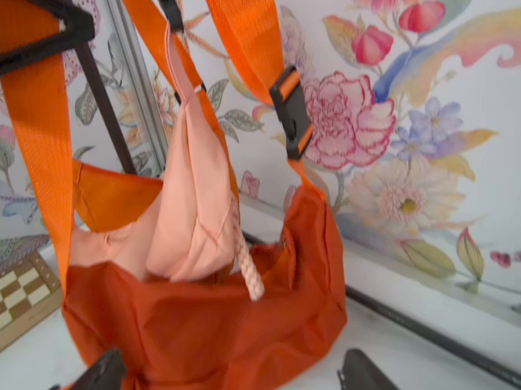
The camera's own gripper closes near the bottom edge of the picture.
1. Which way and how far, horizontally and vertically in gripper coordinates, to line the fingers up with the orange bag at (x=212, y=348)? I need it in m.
To center the orange bag at (x=212, y=348) on the tool axis, the gripper moves 0.018 metres to the left and 0.136 metres down.
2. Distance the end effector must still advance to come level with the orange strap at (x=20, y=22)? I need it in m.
The orange strap at (x=20, y=22): 0.136 metres.
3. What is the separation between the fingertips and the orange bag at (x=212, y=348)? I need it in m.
It's 0.180 metres.
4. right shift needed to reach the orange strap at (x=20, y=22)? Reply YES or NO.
NO
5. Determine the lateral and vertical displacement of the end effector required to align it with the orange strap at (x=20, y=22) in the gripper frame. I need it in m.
It's 0.124 metres to the left and 0.095 metres up in the gripper's frame.
